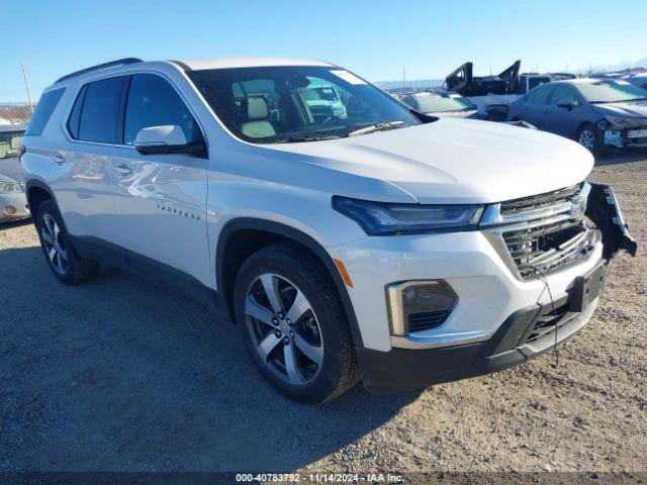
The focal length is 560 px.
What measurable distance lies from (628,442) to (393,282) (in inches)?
53.4

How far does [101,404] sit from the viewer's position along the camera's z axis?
322cm

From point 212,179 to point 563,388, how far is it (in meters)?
2.22

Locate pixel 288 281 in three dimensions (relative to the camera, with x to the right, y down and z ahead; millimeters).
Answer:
(-174, 194, 2809)

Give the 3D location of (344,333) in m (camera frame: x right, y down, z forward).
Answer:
(0.10, 0.43, 2.66)

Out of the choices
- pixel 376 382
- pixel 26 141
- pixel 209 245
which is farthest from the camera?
pixel 26 141

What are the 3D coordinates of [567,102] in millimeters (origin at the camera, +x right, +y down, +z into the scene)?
(4852, -2783, 11188)

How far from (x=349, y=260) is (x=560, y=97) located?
436 inches

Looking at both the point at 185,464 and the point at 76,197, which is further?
the point at 76,197

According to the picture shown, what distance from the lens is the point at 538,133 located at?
3359 mm

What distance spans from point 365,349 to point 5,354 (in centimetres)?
280

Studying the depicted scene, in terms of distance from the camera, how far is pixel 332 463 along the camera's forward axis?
8.63ft

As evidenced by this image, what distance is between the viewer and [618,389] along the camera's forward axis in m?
2.98

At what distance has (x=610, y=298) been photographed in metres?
4.11

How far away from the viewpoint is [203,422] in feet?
9.78

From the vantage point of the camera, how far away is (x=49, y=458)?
109 inches

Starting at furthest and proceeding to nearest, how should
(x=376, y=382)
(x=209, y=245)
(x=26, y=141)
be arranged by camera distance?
(x=26, y=141)
(x=209, y=245)
(x=376, y=382)

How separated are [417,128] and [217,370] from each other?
196 cm

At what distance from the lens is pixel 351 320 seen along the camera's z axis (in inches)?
101

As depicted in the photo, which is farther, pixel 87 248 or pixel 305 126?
pixel 87 248

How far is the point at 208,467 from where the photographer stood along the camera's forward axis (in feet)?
8.67

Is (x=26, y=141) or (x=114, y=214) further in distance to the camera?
(x=26, y=141)

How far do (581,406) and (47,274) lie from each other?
5.11 metres
